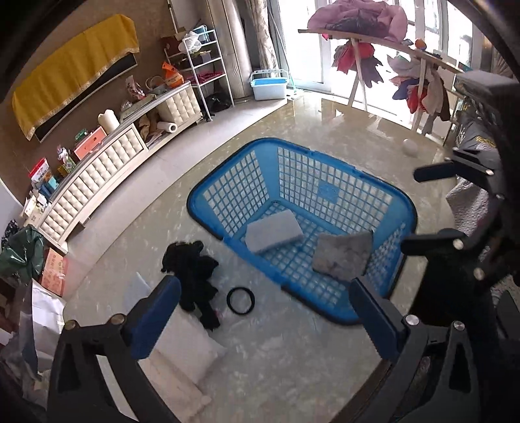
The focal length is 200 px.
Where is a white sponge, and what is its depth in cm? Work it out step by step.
Position in the image: (273, 229)
Endpoints: (266, 215), (277, 248)
Span in pixels = √((277 - 266)² + (248 - 215)²) = 35 px
Physical span ≈ 6.2 cm
Depth = focal length · physical span / span in pixels = 200 · 6.2 / 35 = 35.4 cm
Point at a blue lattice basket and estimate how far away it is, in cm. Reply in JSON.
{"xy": [193, 202], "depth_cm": 24.8}
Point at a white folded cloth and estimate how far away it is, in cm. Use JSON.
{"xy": [185, 345], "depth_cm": 23.1}
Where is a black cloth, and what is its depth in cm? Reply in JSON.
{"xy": [195, 273], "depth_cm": 29.0}
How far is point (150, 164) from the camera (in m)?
1.31
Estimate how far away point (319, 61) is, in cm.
137.4
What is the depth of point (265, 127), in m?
0.56
